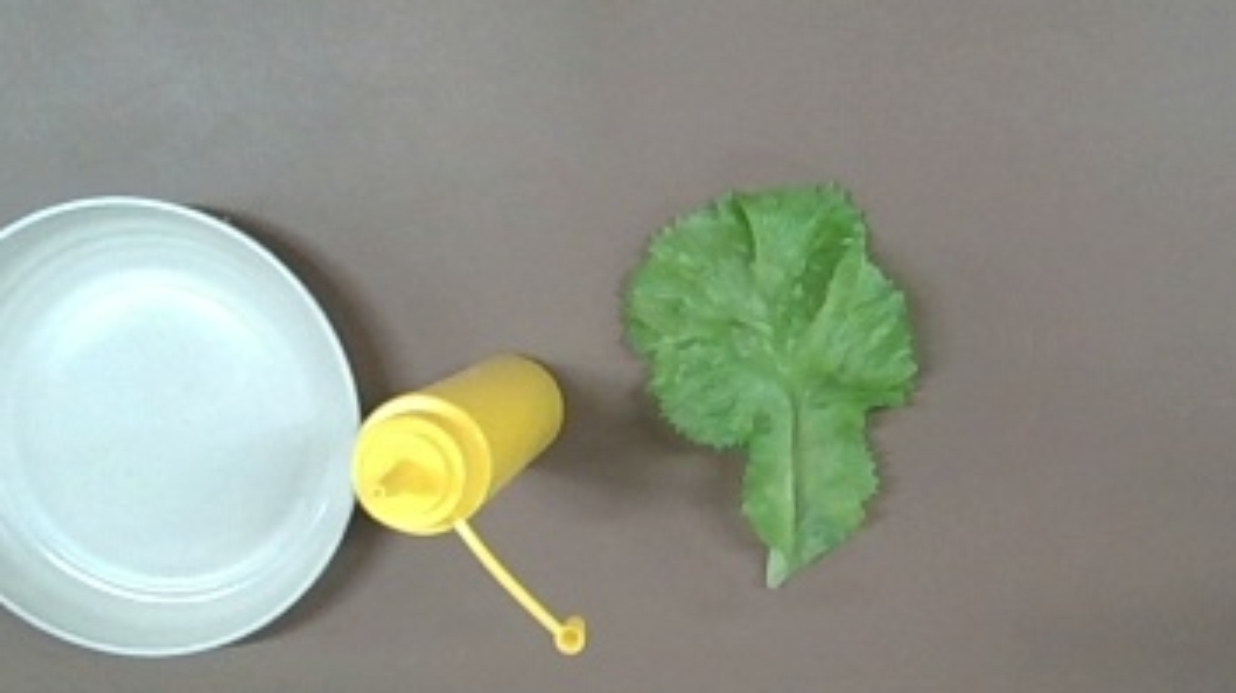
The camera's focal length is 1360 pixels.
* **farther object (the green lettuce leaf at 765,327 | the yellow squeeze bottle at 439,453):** The green lettuce leaf.
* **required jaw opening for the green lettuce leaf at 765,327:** 0.107 meters.
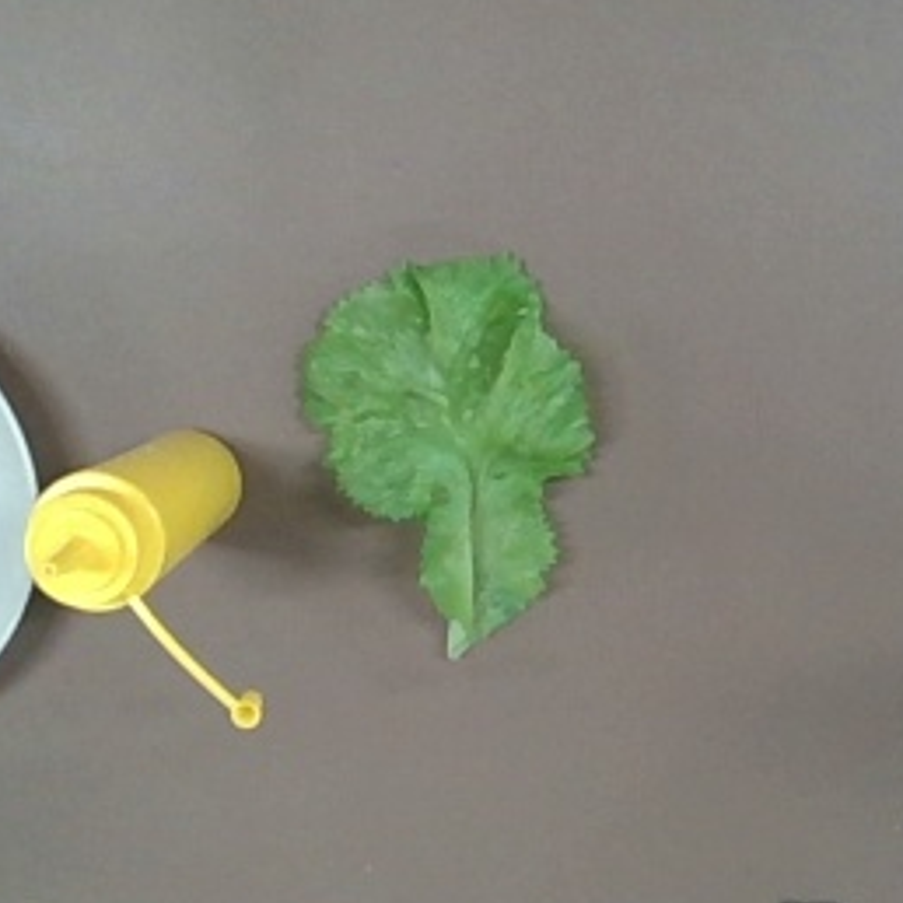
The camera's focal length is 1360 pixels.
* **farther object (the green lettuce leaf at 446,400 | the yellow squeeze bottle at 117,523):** The green lettuce leaf.
